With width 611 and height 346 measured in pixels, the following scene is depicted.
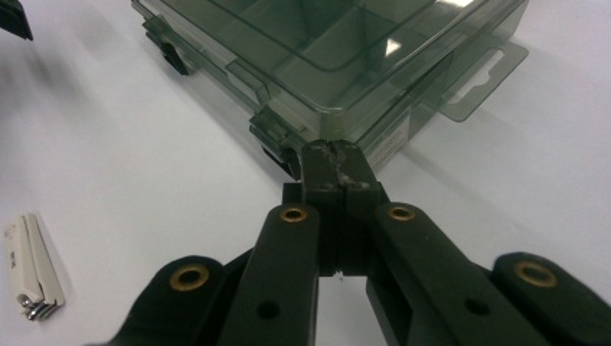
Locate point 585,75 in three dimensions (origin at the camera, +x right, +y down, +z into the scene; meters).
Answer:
(0.132, -0.046, 0.146)

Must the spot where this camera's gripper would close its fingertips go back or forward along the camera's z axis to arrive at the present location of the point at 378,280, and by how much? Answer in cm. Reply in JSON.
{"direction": "back", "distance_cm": 3.7}

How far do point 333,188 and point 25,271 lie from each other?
17.3 cm

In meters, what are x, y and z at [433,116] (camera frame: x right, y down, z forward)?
(0.064, -0.028, 0.156)

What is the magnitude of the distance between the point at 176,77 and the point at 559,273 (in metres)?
0.226

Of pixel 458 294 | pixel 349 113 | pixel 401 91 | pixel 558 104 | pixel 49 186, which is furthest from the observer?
pixel 49 186

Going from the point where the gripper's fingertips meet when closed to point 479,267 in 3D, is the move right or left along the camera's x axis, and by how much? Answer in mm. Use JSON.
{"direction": "right", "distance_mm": 27}

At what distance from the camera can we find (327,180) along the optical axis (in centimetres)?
8.2

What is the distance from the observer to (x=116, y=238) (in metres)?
0.169

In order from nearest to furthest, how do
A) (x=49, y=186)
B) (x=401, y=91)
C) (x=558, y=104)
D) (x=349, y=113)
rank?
(x=349, y=113) < (x=401, y=91) < (x=558, y=104) < (x=49, y=186)

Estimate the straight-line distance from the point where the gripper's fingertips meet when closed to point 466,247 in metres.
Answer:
0.062

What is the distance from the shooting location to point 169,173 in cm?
18.0

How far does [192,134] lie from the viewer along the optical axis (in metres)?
0.189

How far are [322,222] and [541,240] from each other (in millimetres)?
95

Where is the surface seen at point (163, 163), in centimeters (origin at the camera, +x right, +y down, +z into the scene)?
(-8.3, -0.5, 18.4)

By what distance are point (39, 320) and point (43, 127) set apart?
144 mm

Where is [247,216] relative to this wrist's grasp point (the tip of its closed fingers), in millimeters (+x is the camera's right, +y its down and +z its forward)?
(-37, 15, 42)

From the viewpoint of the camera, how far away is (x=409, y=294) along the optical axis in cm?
5.7

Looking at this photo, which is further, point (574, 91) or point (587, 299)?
point (574, 91)

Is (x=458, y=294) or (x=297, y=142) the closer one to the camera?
(x=458, y=294)

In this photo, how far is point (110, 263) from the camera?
162 mm

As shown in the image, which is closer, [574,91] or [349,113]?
[349,113]

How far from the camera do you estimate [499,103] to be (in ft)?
0.493

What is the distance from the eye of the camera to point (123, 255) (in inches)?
6.39

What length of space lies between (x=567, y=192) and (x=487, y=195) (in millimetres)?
29

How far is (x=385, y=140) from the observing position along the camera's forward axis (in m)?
0.126

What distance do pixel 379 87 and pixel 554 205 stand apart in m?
0.086
